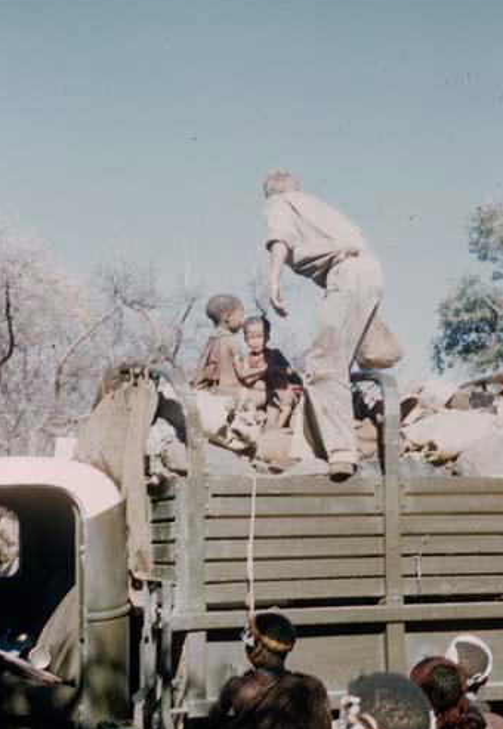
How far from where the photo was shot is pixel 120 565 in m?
5.23

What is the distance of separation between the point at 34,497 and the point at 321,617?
224cm

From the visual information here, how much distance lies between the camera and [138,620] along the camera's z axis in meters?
5.55

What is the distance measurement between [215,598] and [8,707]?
1.04 m

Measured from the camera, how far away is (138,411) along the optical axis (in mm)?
5599

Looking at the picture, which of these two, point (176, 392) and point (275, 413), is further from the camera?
point (275, 413)

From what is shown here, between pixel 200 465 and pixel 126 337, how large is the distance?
21.9 metres

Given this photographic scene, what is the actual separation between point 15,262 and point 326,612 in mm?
23101

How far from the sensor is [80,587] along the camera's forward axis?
16.8 ft

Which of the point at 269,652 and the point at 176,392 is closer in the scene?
the point at 269,652

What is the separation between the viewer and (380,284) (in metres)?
5.88

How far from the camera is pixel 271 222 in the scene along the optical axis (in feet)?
19.7

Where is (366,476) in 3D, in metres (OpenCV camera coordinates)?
(0.51, 0.50, 5.21)

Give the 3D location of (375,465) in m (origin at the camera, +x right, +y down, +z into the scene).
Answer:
(0.57, 0.46, 5.35)

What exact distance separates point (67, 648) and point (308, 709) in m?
1.87

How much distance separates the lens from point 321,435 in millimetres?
5338

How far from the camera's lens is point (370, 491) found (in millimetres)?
5163

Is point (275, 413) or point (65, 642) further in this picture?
point (275, 413)

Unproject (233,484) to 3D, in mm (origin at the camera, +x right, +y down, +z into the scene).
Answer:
(-79, 515, 5004)

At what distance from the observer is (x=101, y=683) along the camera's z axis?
4988 mm

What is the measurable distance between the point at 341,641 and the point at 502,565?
86 centimetres

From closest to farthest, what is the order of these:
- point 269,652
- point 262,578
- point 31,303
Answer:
point 269,652 < point 262,578 < point 31,303

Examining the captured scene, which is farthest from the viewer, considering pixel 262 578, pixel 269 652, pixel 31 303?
pixel 31 303
